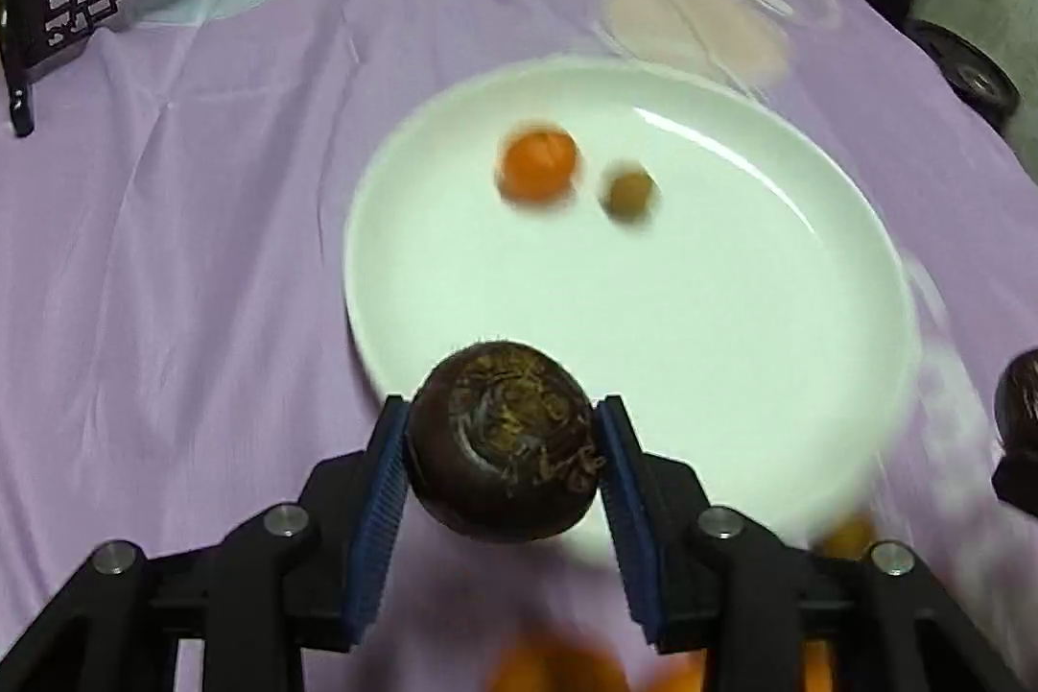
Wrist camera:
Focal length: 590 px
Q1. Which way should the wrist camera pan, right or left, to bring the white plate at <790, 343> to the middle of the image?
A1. right

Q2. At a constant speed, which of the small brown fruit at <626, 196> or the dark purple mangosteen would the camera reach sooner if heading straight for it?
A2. the dark purple mangosteen

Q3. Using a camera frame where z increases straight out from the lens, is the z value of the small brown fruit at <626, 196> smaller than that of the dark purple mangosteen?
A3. no

